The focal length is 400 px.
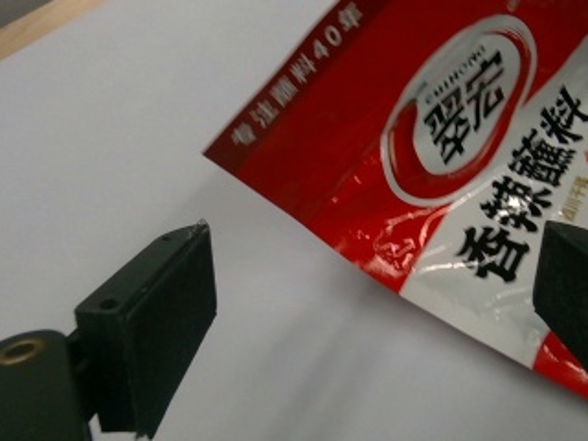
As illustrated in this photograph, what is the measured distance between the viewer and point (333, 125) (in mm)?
147

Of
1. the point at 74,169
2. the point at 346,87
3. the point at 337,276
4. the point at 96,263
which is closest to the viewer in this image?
the point at 346,87

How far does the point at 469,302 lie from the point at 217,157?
0.384ft

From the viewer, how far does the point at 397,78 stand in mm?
150

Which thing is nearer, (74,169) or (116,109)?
(74,169)

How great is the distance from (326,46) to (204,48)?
201 mm

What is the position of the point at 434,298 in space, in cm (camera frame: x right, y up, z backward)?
(6.0, -3.3, -16.5)

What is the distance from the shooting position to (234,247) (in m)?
0.207

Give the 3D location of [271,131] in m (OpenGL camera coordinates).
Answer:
(-0.007, 0.030, -0.134)

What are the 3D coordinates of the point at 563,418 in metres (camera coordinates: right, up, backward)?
(0.105, -0.077, -0.144)

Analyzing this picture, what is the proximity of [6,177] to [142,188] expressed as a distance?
0.088 m

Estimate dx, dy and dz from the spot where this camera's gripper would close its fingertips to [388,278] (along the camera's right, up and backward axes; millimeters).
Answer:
(20, -17, -55)

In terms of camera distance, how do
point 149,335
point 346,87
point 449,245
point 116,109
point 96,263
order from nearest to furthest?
point 149,335 → point 346,87 → point 449,245 → point 96,263 → point 116,109

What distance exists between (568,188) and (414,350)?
0.102 metres

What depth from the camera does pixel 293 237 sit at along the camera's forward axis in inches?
8.06

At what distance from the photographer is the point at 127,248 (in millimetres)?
215

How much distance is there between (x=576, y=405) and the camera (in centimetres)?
14.6

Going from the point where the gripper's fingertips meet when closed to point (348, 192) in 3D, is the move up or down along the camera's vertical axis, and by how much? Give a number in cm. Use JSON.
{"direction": "up", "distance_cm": 1.9}

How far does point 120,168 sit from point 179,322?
0.623 ft

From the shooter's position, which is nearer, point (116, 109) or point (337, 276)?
point (337, 276)

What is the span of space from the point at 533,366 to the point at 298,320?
99mm

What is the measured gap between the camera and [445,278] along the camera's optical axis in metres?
0.165

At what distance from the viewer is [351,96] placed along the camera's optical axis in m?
0.145

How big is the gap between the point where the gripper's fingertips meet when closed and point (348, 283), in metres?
0.079

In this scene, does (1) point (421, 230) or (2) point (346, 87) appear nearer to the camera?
(2) point (346, 87)

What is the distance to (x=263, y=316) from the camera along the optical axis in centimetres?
18.5

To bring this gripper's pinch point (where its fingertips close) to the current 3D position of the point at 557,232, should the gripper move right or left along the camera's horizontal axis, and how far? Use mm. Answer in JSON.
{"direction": "right", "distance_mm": 39}
